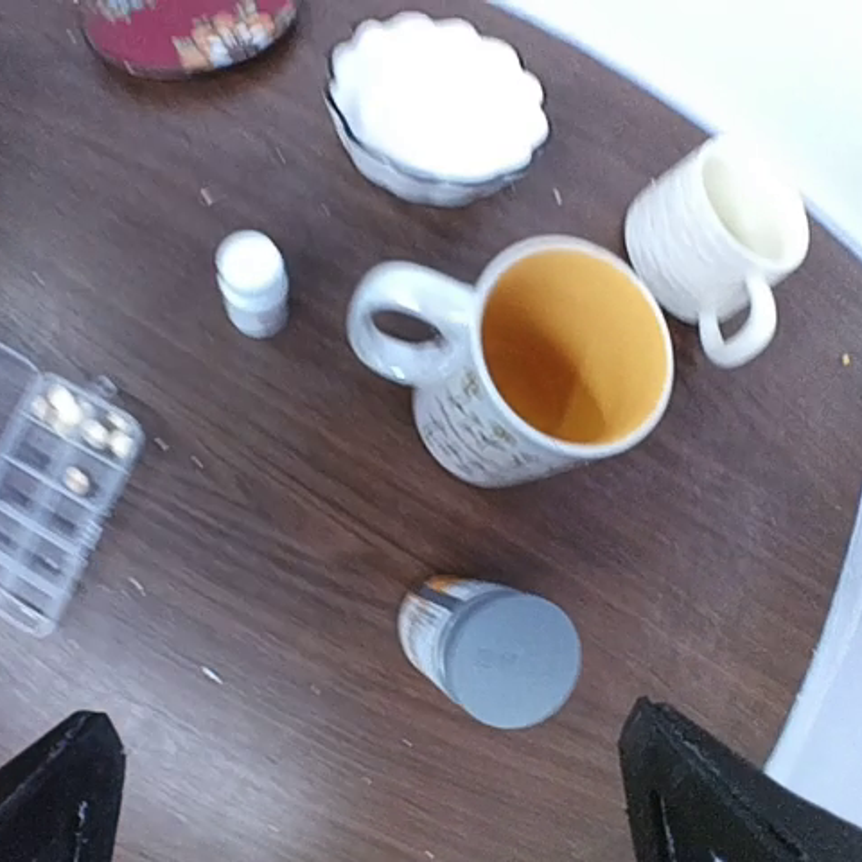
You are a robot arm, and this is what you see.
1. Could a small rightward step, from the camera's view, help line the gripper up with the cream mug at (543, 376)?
yes
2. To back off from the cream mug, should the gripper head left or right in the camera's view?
left
